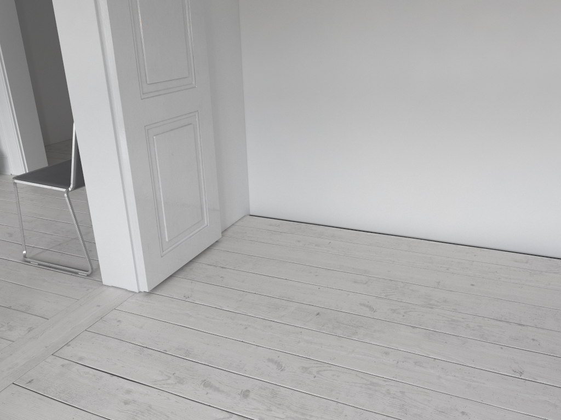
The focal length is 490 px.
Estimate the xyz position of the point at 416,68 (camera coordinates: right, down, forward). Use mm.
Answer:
(703, -728, 2519)

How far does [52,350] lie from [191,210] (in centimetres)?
91

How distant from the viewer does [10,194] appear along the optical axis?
12.3ft

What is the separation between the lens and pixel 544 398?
5.16 feet

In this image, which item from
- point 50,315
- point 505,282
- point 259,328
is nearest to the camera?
point 259,328

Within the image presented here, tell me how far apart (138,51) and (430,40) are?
143 cm

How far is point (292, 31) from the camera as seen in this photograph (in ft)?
8.92

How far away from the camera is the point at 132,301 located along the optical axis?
222cm

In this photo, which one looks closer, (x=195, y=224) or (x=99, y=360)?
(x=99, y=360)

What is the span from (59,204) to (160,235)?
5.21 ft

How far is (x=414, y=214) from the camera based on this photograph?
9.14ft

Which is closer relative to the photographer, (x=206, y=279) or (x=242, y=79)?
(x=206, y=279)

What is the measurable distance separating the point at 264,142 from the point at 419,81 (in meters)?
0.99

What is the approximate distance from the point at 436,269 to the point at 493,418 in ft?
3.21

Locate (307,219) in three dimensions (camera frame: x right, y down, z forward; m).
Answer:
(0.17, 0.07, 3.08)

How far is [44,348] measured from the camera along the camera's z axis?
1900 mm

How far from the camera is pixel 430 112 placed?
256cm

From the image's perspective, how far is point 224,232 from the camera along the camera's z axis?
2.92 m

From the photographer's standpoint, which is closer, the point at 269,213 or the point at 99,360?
the point at 99,360

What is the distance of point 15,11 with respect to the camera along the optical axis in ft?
12.9

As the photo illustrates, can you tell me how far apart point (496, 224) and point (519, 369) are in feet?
3.54

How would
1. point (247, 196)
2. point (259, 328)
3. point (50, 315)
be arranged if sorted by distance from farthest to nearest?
point (247, 196)
point (50, 315)
point (259, 328)

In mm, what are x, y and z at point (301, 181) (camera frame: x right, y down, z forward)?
(127, -168, 3014)
